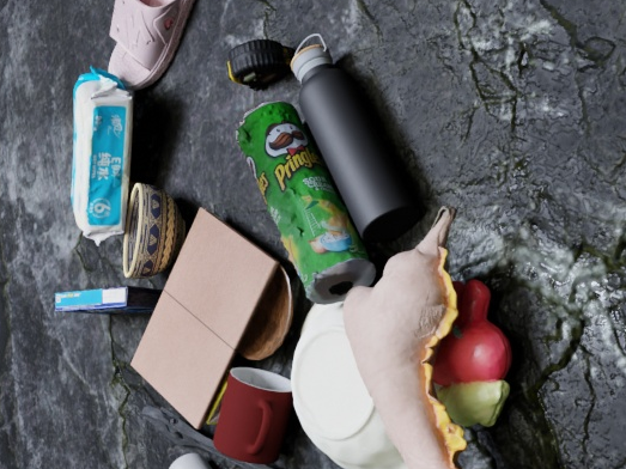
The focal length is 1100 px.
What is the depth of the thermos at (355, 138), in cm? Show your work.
Edge pixels: (304, 41), (398, 237)
Real size parallel to the image plane: about 21.6 cm
Size in the image = sqrt((398 - 304)^2 + (237 - 41)^2) = 217 px
Depth = focal length * real size / size in the image = 1100 * 21.6 / 217 = 109.5 cm
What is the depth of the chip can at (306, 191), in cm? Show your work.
Edge pixels: (252, 109), (343, 299)
Real size parallel to the image plane: about 21.3 cm
Size in the image = sqrt((343 - 252)^2 + (299 - 109)^2) = 211 px
Depth = focal length * real size / size in the image = 1100 * 21.3 / 211 = 111.0 cm
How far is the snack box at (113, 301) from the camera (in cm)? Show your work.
Edge pixels: (54, 298), (159, 298)
Real size parallel to the image plane: about 13.0 cm
Size in the image = 159 - 54 = 105 px
Depth = focal length * real size / size in the image = 1100 * 13.0 / 105 = 136.2 cm
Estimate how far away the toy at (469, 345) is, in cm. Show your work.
Edge pixels: (477, 279), (468, 427)
Real size parallel to the image plane: about 13.3 cm
Size in the image = sqrt((477 - 468)^2 + (427 - 279)^2) = 148 px
Depth = focal length * real size / size in the image = 1100 * 13.3 / 148 = 98.9 cm
